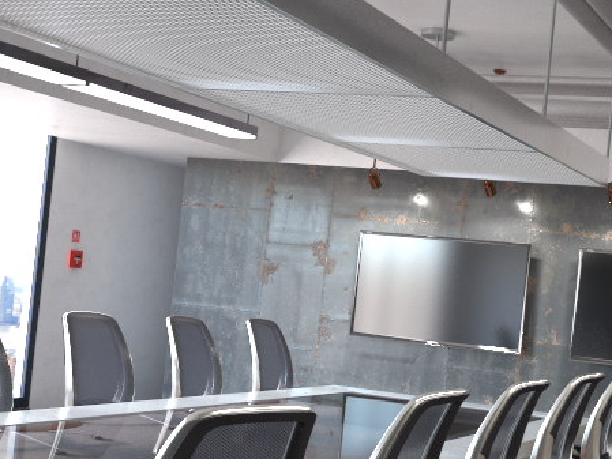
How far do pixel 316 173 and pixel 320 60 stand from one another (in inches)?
258

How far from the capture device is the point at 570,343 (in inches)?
398

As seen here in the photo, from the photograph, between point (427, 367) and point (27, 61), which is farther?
point (427, 367)

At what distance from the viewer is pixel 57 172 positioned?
1166 centimetres

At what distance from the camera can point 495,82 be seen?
9.26 meters

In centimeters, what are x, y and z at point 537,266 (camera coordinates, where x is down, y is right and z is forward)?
(32, 200, 1031)

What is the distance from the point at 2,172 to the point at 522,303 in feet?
15.5

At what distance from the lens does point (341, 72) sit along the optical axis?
5.02 m

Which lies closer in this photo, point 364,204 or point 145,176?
point 364,204

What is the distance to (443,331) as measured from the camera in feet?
34.5

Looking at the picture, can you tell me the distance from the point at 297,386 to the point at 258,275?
1.12 m

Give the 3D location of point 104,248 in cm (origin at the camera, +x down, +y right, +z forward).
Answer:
(19, -199, 1237)

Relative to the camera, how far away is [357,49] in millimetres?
4432

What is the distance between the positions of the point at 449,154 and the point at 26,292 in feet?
17.6

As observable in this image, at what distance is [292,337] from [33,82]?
3886mm

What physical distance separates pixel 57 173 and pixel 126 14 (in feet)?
24.6

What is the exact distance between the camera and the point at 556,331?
10.2m

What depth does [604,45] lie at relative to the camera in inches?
240

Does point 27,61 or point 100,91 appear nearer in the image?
point 27,61

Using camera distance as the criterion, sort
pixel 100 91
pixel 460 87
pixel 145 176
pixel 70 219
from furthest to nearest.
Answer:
1. pixel 145 176
2. pixel 70 219
3. pixel 100 91
4. pixel 460 87

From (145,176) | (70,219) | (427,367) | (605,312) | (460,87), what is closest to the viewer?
(460,87)

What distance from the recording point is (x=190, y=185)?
39.2 ft

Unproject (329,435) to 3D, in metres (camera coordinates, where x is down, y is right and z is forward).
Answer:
(0.95, 0.11, 5.59)
